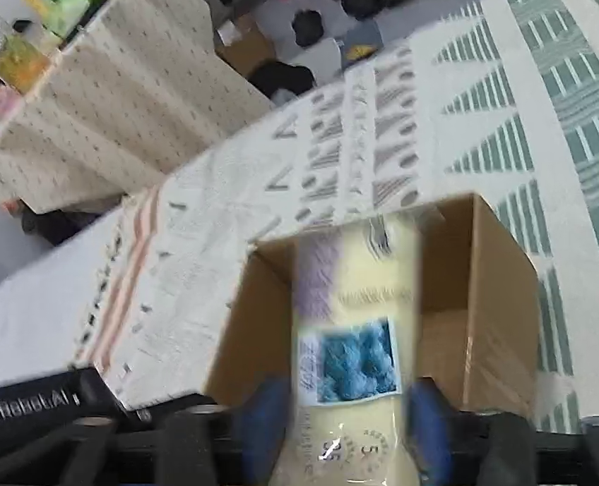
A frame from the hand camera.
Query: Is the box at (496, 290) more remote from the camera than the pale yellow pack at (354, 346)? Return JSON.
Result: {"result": true}
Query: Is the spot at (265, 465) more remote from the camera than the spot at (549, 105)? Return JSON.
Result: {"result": false}
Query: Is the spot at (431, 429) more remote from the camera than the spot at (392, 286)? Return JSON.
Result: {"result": false}
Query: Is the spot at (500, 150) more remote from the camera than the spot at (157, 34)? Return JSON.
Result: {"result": false}
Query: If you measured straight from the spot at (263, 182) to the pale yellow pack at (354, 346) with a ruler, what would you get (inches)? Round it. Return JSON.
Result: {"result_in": 19}
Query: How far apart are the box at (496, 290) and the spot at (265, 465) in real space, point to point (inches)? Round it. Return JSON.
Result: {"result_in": 6}
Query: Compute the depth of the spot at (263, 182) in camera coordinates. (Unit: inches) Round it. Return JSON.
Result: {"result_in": 24}
